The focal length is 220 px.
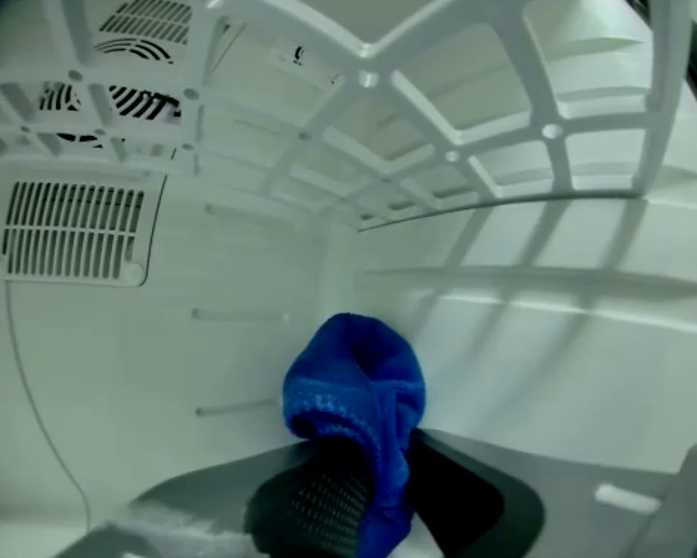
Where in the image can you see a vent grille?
[74, 228]

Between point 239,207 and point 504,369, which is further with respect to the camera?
point 239,207

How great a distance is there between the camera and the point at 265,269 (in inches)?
5.58

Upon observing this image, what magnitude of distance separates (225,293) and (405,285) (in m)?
0.105

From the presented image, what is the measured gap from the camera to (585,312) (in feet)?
0.159

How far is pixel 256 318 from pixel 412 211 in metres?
0.113

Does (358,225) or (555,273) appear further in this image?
(358,225)

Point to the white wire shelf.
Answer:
(493, 95)

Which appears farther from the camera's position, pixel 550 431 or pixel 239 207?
pixel 239 207

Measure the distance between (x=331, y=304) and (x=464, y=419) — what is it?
4.39 inches

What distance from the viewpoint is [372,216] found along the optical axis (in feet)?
0.480

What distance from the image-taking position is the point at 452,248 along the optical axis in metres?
0.095

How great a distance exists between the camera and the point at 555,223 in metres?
0.060

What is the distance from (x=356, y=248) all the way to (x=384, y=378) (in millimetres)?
89

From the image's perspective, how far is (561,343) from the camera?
53mm

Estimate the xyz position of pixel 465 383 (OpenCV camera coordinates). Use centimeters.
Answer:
(4.9, 4.3, 7.8)

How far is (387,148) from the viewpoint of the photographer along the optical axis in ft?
0.479

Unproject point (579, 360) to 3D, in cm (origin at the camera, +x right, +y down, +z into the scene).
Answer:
(7.5, 2.4, 4.7)

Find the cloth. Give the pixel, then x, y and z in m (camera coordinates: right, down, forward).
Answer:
(355, 397), at (0.002, 0.048, 0.082)

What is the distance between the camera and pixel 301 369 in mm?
93
